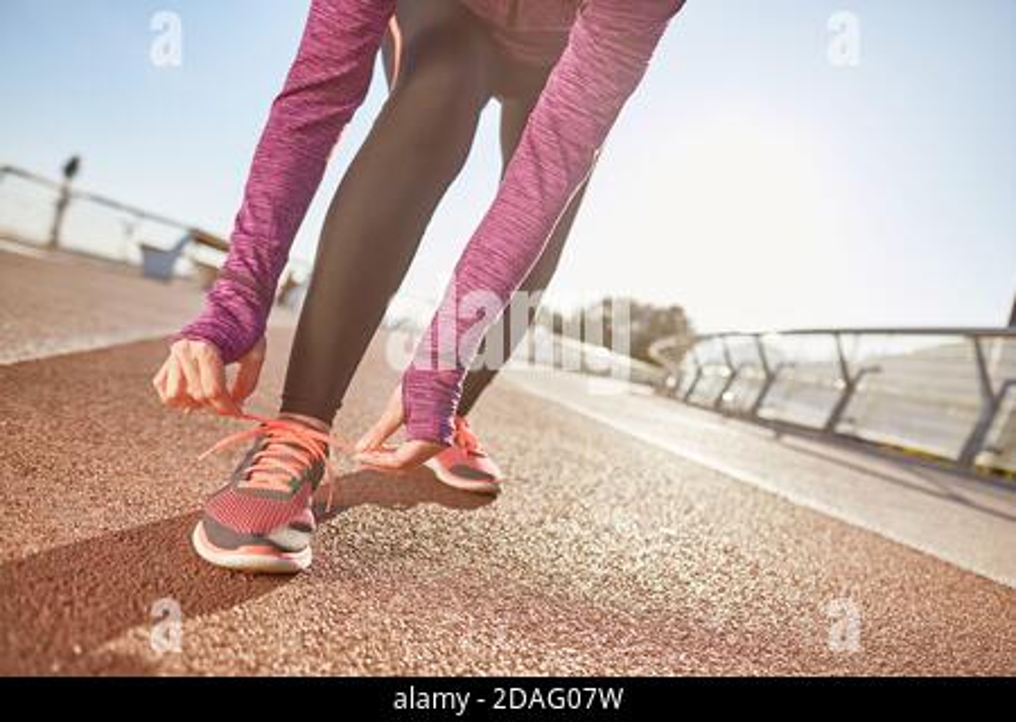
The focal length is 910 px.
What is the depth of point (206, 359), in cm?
125.6
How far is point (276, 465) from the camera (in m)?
1.326
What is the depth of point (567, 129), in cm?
144.4
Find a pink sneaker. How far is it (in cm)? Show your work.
Location: (466, 463)
Opposite edges: (452, 443), (493, 492)
Span in the image = sqrt((493 - 452)^2 + (492 - 443)^2) = 64 px
Physical span ≈ 13.0 cm
Depth = focal length * physical span / span in the image = 910 * 13.0 / 64 = 184.8 cm
